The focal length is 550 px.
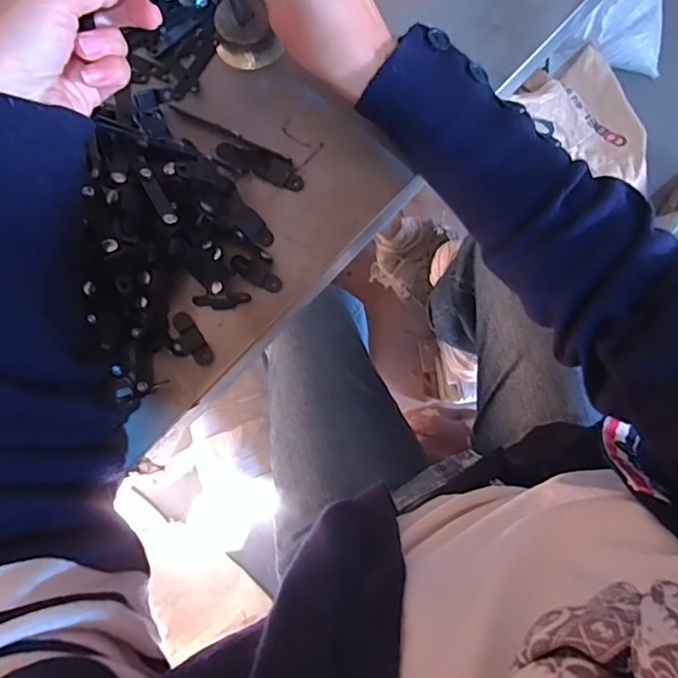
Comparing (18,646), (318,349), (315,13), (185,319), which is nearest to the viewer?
(18,646)

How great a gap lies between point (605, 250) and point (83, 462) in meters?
0.287

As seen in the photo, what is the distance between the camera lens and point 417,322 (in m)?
1.132

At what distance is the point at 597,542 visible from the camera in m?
0.250

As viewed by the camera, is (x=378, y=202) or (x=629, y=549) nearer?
(x=629, y=549)

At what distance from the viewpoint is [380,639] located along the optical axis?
234 millimetres

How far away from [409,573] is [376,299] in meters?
0.917

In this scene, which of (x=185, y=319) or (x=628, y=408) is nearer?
(x=628, y=408)

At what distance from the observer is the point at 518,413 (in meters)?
0.547

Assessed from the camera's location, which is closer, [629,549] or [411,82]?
[629,549]

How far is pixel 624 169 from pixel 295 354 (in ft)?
2.872

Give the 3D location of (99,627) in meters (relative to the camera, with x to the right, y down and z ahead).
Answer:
(-0.098, 0.117, 0.239)

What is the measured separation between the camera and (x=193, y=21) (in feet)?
1.197

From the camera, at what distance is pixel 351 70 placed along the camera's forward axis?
0.959ft

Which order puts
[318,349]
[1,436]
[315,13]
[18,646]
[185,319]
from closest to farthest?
[18,646] < [1,436] < [315,13] < [185,319] < [318,349]

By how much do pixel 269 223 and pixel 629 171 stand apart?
3.385 feet

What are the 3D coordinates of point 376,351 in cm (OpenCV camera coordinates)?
(8.0, 2.5, 118.1)

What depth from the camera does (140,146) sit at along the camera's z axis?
32.0 centimetres

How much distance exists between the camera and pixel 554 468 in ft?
1.440

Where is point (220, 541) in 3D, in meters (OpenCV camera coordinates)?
(-0.230, 0.390, 1.118)

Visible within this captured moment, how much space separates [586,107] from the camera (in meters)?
1.160

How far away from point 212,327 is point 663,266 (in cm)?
25.2

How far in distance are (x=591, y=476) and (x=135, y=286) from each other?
0.286 m
